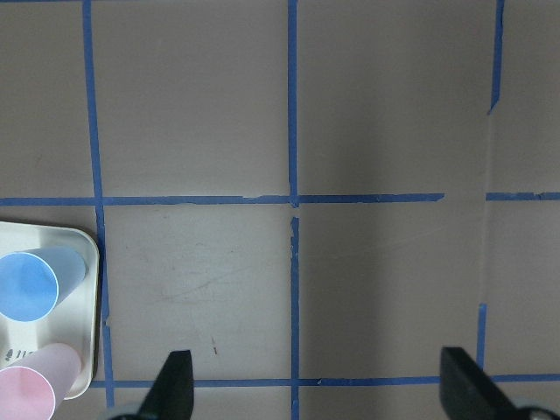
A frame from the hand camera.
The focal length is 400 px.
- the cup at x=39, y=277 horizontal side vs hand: left
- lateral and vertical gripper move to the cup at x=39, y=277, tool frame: left 0.305 meters, then down 0.057 meters
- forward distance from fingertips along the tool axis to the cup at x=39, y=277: 0.322 meters
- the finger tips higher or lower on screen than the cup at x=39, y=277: lower
